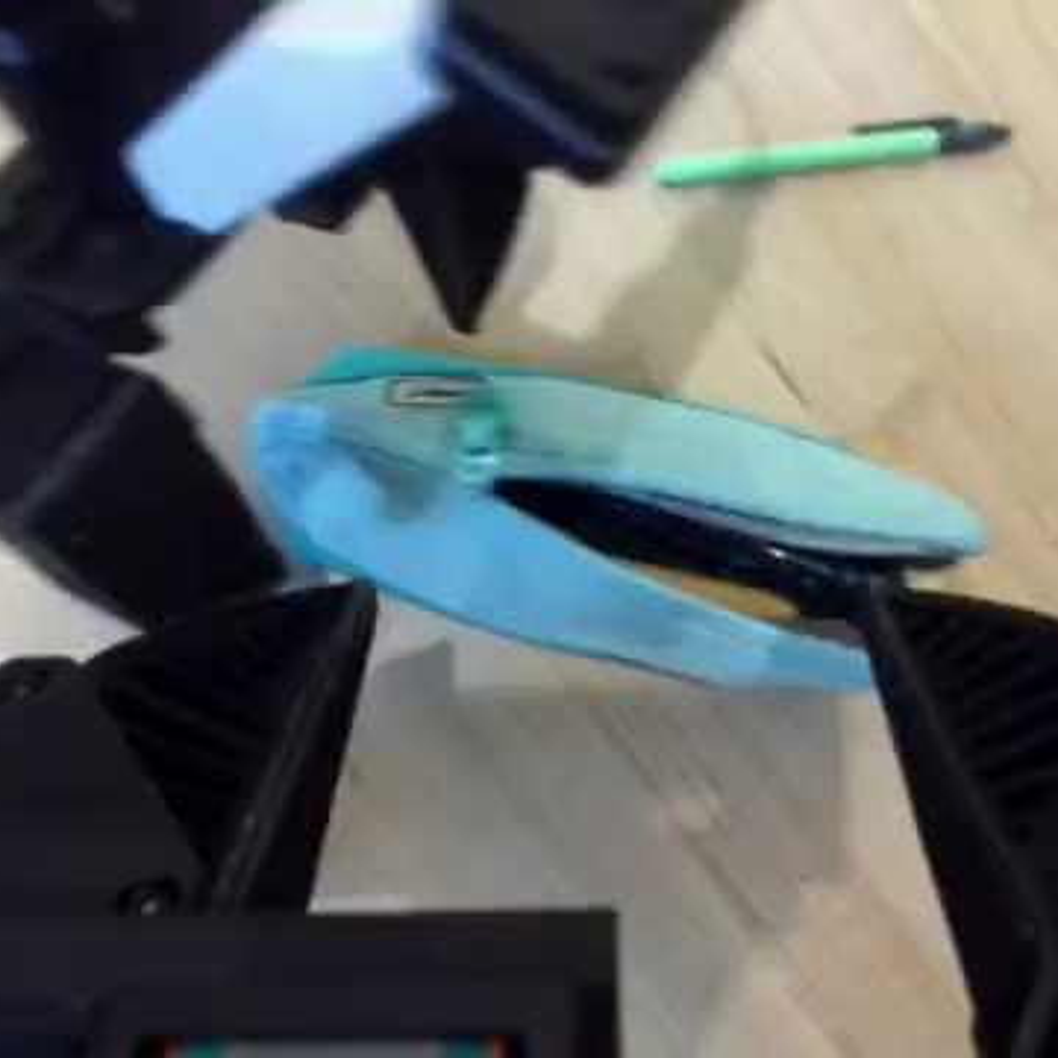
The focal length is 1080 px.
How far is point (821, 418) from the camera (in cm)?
40.9
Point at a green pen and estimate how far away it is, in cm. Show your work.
Location: (936, 136)
Edges: (656, 171), (1006, 129)
Size in pixels = sqrt((1006 - 656)^2 + (171 - 129)^2) = 353 px
Real size: about 14.4 cm
Depth = focal length * real size / size in pixels = 1080 * 14.4 / 353 = 44.1 cm
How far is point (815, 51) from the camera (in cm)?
42.8
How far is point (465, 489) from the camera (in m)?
0.292
